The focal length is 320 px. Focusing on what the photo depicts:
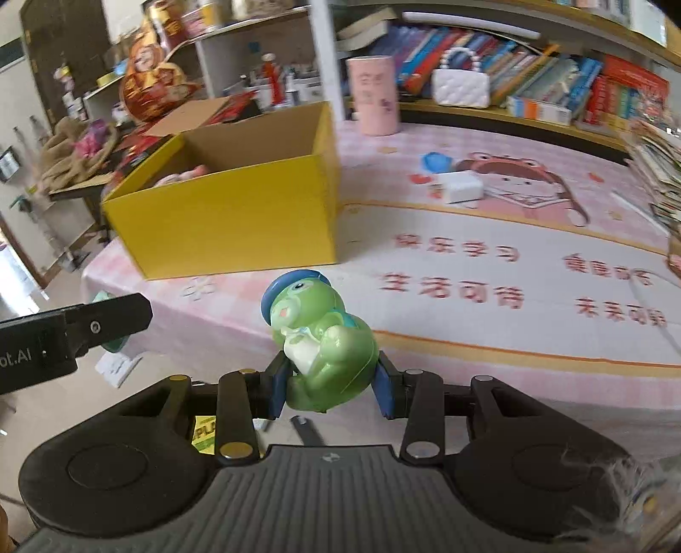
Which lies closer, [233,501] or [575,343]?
[233,501]

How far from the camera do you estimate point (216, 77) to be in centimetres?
78.9

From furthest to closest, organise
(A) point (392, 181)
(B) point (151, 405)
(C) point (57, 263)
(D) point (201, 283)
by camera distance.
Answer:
1. (C) point (57, 263)
2. (A) point (392, 181)
3. (D) point (201, 283)
4. (B) point (151, 405)

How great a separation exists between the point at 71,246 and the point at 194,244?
2523 millimetres

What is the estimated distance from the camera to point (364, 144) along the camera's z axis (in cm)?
55.4

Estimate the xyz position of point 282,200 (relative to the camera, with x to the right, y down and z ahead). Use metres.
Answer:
(-0.040, -0.072, 0.266)

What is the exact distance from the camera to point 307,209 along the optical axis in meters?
0.27

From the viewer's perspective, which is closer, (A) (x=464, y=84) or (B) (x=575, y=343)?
(B) (x=575, y=343)

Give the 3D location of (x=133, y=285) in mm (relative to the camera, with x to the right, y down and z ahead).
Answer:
(-249, 3, 348)

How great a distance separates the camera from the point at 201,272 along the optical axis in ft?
1.09

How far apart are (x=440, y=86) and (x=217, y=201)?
1.871ft

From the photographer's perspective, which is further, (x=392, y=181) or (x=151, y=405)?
(x=392, y=181)

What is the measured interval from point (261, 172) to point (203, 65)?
80.9 cm

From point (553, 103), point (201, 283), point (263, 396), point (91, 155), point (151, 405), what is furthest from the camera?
point (91, 155)

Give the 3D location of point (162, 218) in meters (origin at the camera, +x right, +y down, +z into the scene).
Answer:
(-0.167, -0.064, 0.281)

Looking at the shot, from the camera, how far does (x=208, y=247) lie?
0.31 metres

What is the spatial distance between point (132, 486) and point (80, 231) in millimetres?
2868

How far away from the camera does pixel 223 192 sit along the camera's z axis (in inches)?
10.26

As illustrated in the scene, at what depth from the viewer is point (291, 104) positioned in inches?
29.98

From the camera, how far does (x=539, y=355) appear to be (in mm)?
213

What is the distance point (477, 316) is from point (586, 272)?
15.7 centimetres

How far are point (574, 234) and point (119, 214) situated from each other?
52.9 centimetres

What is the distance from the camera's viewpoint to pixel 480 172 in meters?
0.43
